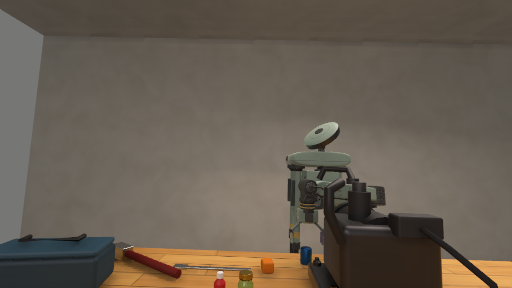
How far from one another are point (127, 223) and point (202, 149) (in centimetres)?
140.2

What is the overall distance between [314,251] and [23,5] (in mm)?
4652

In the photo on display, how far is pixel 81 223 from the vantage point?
10.912 ft

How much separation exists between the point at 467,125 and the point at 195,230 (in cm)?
393.2

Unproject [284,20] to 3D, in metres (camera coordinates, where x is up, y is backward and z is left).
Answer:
(1.527, -3.055, -0.352)

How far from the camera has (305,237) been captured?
325.0 cm

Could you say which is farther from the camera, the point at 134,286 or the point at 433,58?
the point at 433,58

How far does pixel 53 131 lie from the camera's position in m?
3.457

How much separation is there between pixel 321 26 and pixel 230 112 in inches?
63.83

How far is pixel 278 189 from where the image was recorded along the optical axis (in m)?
3.318

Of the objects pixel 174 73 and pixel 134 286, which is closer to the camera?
pixel 134 286

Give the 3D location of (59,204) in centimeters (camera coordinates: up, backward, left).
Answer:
(-82.2, -335.6, 267.0)

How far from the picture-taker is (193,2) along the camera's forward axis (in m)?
2.769

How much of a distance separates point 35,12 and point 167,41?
5.046 feet

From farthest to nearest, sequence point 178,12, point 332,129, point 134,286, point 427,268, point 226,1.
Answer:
point 178,12, point 226,1, point 332,129, point 134,286, point 427,268

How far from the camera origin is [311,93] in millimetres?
3436

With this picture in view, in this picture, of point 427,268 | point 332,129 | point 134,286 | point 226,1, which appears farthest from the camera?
point 226,1

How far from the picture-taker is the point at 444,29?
10.313 ft

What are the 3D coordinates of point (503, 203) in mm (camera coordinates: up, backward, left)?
(-781, -3242, -3248)

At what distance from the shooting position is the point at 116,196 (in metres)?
3.352

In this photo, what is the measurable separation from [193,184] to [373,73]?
2921mm

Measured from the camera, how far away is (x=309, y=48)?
11.481 feet
